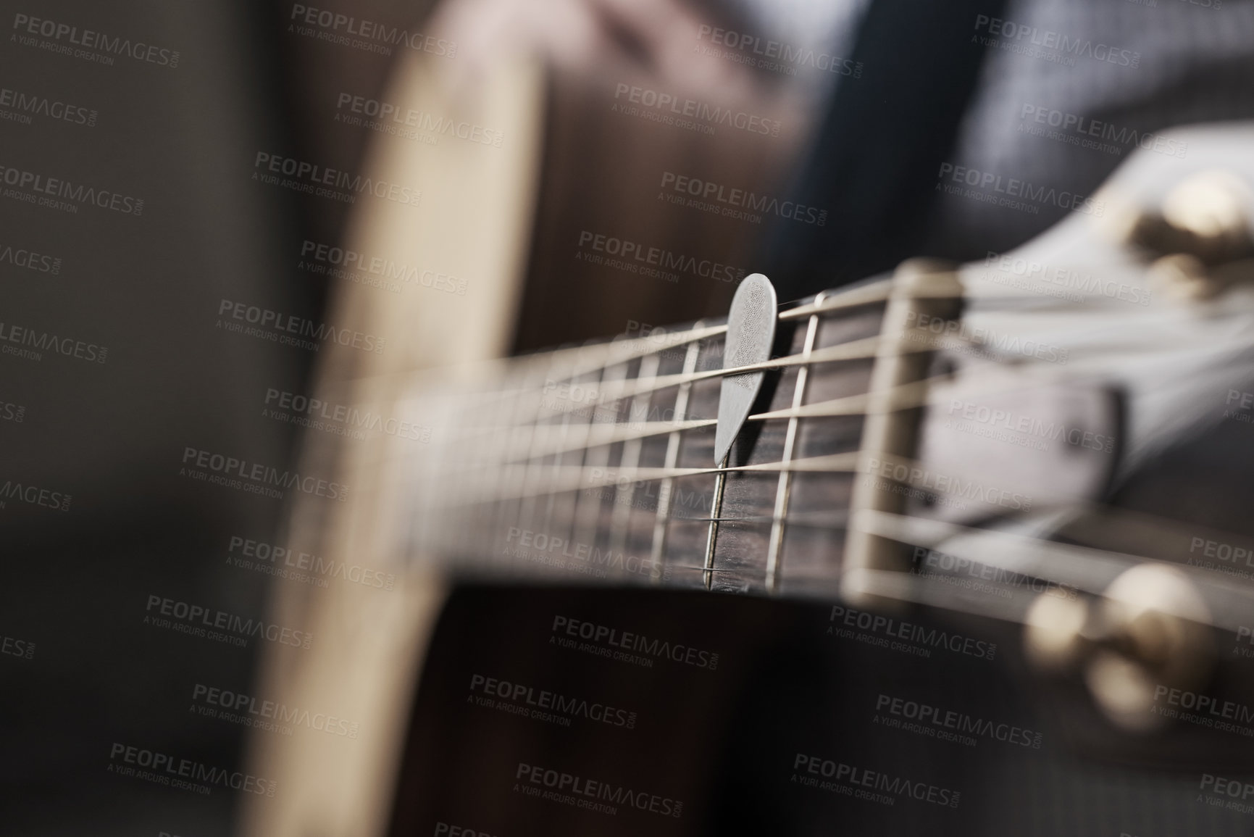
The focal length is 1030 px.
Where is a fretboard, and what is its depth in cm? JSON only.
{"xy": [653, 458], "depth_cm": 18.4}
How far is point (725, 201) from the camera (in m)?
0.251
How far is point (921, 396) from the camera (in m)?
0.143
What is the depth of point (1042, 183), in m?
0.176
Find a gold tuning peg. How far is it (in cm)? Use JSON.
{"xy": [1126, 641], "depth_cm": 13.4}
